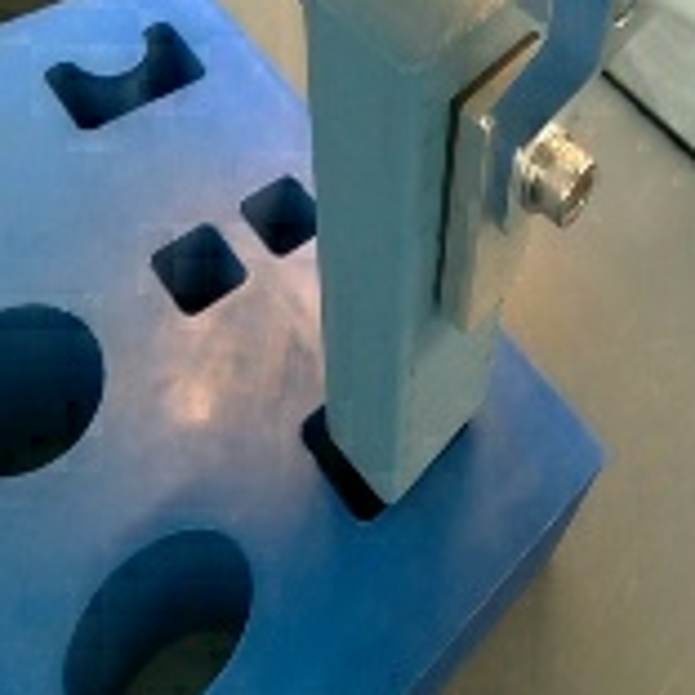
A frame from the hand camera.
Operator: Range to the point at (461, 64) (cm)?
Robot: 11.6 cm
Operator: Tell me how far into the scene the point at (309, 385) sits, measured from the camera. (Unit: cm)
Robot: 20.0 cm
Operator: Work out how far the point at (389, 28) is from the camera's viewpoint. (Unit: cm)
Robot: 11.3 cm
Operator: what is distance between the point at (559, 322) and the point at (336, 545)
(Unit: cm)
Robot: 15.3 cm
Operator: Please compute the straight-line distance between the point at (514, 608) and the point at (461, 64). (Unit: cm)
Robot: 15.4 cm
Operator: Straight-line distance, the point at (389, 28) to the point at (309, 385) (cm)?
Robot: 10.1 cm
Operator: Let me know whether the point at (559, 322) is farther from the camera than 45 cm. Return a boolean.
Robot: false
